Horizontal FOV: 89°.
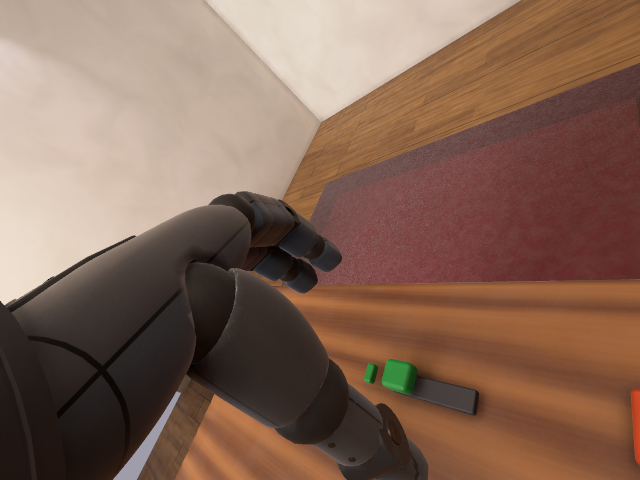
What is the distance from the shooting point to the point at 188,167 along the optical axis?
2.600m

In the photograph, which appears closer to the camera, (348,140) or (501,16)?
(501,16)

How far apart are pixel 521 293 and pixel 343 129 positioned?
2949 mm

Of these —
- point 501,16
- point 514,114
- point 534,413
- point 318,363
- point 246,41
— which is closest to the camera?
point 318,363

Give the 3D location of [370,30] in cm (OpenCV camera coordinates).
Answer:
(40.4, -167.7, 258.6)

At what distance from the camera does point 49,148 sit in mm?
2047

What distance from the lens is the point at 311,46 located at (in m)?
2.883

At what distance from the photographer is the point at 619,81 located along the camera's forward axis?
4.064 ft

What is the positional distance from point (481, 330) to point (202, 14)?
3.475 m

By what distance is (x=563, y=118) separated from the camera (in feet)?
4.353

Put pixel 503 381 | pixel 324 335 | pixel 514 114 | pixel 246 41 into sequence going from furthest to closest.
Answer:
pixel 246 41 > pixel 514 114 > pixel 324 335 > pixel 503 381

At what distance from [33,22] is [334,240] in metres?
2.378

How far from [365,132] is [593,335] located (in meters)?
2.604

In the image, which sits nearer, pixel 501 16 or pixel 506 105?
pixel 506 105

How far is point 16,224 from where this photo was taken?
6.255 ft

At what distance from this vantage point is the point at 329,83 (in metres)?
3.147

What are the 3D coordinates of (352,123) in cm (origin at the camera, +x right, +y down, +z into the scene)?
(29.8, -106.8, 296.4)

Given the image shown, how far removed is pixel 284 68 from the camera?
3.183 m

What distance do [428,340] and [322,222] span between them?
1.957 m

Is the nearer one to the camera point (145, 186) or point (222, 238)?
point (222, 238)

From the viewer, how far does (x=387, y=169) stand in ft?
6.760

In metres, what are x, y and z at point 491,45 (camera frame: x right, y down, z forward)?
(1.088, -1.234, 2.050)

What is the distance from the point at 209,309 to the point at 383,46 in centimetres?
309.6
